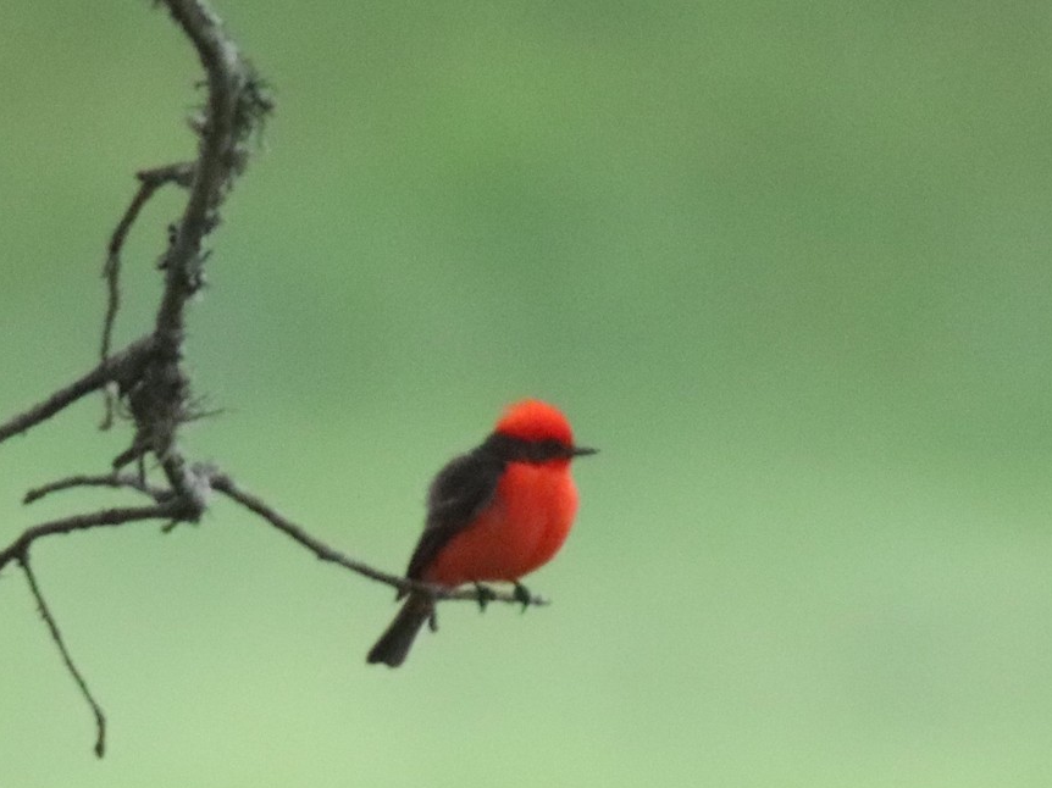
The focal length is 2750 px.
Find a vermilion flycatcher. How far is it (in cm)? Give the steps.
Position in the image: (491, 514)
Edges: (374, 664), (564, 417)
Apparent span = √((564 - 374)² + (664 - 417)²) = 312 px
Actual span ≈ 13.8 cm
Distance from the camera = focal length × actual span / apparent span = 2750 × 13.8 / 312 = 121.6 cm
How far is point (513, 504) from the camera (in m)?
1.206
